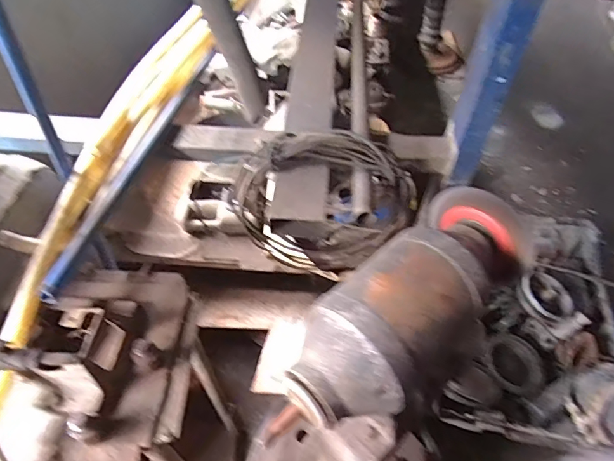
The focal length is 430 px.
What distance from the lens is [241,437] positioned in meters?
1.333

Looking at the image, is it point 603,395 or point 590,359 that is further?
point 590,359

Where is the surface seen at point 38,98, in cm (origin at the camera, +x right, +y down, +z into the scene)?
(-42.0, -20.7, 69.0)

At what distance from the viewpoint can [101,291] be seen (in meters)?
0.767

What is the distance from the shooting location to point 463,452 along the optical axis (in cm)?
131.4

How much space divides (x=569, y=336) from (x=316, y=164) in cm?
124.1

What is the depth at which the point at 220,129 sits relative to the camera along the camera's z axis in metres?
0.938

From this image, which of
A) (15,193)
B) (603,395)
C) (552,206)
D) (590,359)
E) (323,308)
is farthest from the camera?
(552,206)

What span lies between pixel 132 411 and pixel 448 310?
490 millimetres

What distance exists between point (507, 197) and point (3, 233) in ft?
6.681

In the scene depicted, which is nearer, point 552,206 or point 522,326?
point 522,326

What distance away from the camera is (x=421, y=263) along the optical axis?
1.415 feet

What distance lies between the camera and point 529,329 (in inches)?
60.54

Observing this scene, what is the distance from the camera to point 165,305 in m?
0.764

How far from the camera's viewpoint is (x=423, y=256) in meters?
0.438

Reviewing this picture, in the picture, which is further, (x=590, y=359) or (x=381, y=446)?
(x=590, y=359)

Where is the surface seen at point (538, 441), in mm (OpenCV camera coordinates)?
(688, 625, 1263)

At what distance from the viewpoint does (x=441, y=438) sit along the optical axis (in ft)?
4.342

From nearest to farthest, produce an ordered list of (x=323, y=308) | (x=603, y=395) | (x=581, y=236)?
(x=323, y=308) → (x=603, y=395) → (x=581, y=236)

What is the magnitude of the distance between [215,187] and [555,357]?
1337mm

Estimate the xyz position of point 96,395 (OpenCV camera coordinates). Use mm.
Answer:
(-304, 238, 633)

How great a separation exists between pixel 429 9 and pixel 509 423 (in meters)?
2.299

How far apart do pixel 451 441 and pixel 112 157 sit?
123.7 centimetres
